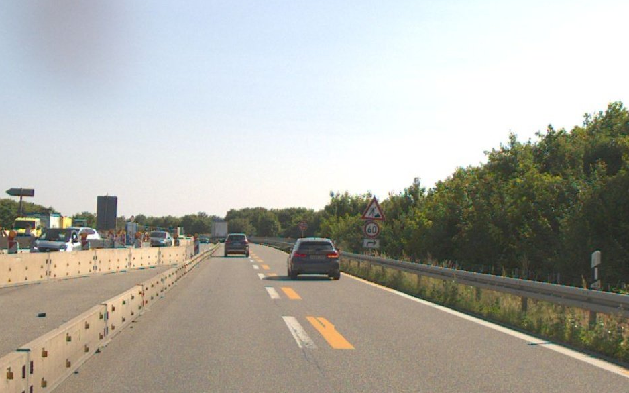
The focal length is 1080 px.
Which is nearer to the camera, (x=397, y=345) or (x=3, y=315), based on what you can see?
(x=397, y=345)

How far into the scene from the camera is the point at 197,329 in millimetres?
16926

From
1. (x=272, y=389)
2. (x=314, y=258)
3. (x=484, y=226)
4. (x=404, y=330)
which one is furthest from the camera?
(x=484, y=226)

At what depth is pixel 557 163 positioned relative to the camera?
1523 inches

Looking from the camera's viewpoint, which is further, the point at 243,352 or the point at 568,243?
the point at 568,243

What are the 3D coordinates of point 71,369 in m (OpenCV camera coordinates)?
(-2.55, 1.73, 11.22)

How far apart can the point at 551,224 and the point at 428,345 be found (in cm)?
1648

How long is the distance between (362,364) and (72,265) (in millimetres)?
23947

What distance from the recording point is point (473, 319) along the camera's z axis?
65.9 feet

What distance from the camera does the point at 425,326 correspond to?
1841 centimetres

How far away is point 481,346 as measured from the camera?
1531 cm

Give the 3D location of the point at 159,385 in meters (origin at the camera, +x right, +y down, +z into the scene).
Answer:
(-1.53, 1.78, 10.57)

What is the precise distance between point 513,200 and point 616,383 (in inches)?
1061

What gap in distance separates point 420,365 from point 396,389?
2.06 m

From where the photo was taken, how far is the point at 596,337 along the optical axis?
15.7 m

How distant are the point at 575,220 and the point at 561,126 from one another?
13893mm

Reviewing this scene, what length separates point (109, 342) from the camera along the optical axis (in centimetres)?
1466

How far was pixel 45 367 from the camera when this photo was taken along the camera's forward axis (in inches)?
375

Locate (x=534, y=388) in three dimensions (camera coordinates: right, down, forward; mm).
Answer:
(2230, 1865, 11073)

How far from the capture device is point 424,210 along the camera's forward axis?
58331 millimetres

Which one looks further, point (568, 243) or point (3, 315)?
point (568, 243)

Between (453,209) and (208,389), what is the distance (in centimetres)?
3915

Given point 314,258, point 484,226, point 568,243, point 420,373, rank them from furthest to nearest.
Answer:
point 484,226
point 314,258
point 568,243
point 420,373
